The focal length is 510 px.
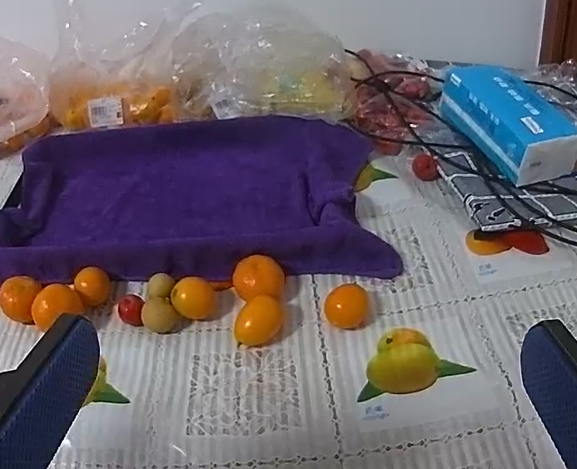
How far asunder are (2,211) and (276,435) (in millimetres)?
342

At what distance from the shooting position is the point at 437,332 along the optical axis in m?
0.376

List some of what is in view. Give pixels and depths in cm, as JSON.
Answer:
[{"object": "small red fruit", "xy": [131, 309], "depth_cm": 38.8}, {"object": "blue tissue box", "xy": [513, 122], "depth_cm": 46.6}, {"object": "purple towel", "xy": [176, 197], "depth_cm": 51.7}]

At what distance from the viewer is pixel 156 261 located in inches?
16.51

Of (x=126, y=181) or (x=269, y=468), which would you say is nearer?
(x=269, y=468)

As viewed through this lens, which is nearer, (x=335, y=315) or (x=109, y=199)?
(x=335, y=315)

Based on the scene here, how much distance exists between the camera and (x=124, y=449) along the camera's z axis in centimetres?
31.0

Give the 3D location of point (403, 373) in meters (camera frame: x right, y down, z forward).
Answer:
(0.080, 0.099, 0.349)

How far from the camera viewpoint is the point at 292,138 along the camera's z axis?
1.832ft

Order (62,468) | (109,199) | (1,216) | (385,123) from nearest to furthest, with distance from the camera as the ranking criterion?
(62,468)
(1,216)
(109,199)
(385,123)

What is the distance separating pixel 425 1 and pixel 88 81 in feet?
1.542

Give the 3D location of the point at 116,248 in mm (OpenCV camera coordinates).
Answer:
(-143, 14, 415)

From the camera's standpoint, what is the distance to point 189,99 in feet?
1.948

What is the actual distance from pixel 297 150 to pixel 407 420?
0.324m

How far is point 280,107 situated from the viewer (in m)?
0.567

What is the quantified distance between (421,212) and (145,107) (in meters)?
0.358

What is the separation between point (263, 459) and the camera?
30.4cm

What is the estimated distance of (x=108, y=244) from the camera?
41.6 centimetres
